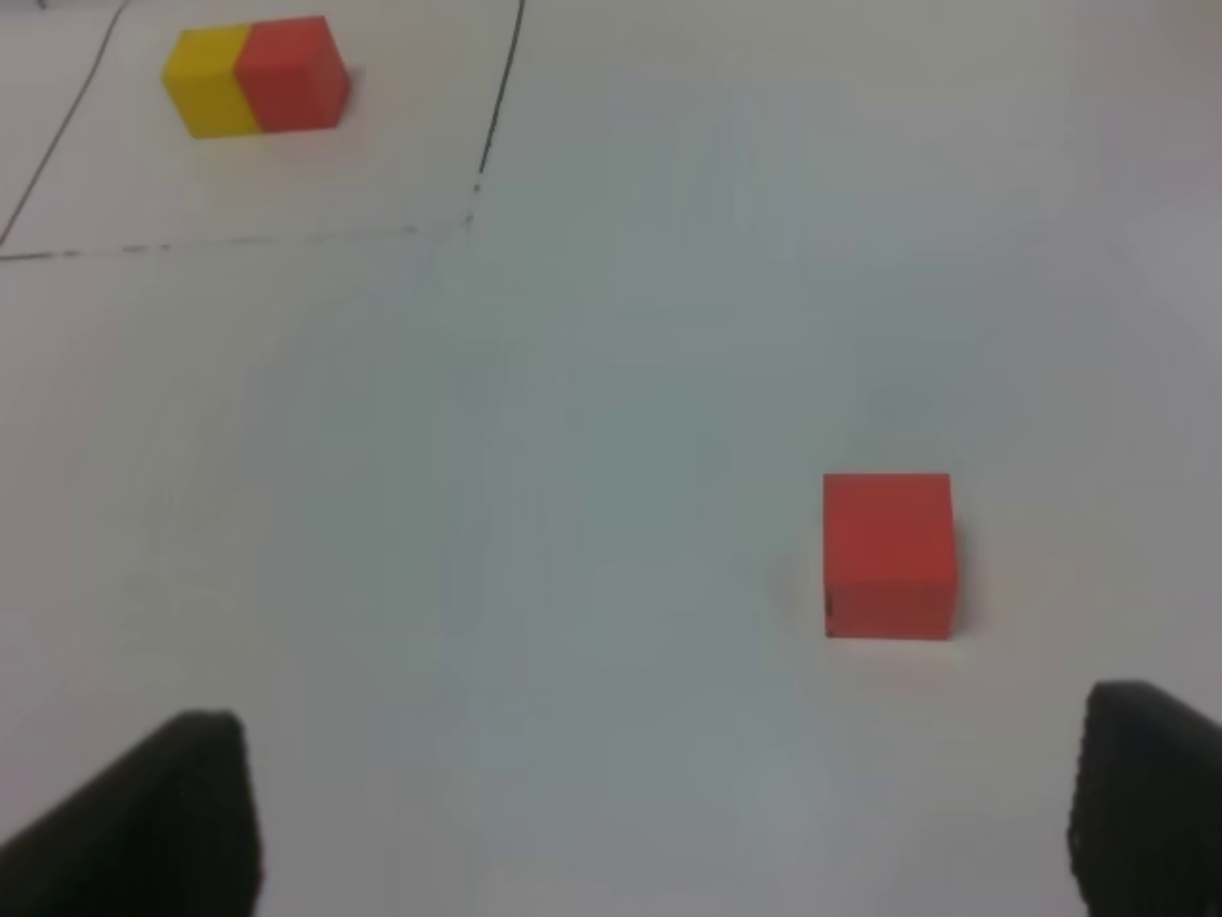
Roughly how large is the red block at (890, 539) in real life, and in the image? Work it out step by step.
Physical size ≈ 5.2 cm
Edges: (890, 474), (890, 639)
Apparent size = 639 − 474 = 165 px
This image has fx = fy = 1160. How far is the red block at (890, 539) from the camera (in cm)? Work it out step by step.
Depth = focal length × physical size ÷ apparent size = 1160 × 5.2 ÷ 165 = 36.6 cm
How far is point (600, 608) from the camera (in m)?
0.393
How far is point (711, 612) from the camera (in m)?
0.387
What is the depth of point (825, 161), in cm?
52.3
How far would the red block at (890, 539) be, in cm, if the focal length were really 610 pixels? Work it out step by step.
Depth = focal length × physical size ÷ apparent size = 610 × 5.2 ÷ 165 = 19.2 cm
